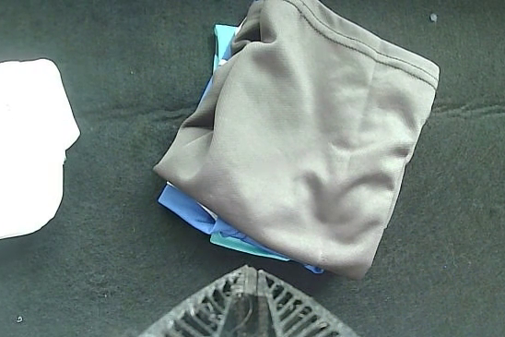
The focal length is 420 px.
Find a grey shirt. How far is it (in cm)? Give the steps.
Location: (306, 157)
Endpoints: (251, 236), (363, 28)
Apparent size = √((363 − 251)² + (236 − 28)²) = 236 px
Actual size ≈ 17.1 cm
Distance from the camera = focal length × actual size ÷ apparent size = 420 × 17.1 ÷ 236 = 30.4 cm
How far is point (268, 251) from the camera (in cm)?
31.4
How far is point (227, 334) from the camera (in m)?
0.101
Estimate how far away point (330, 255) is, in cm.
29.3
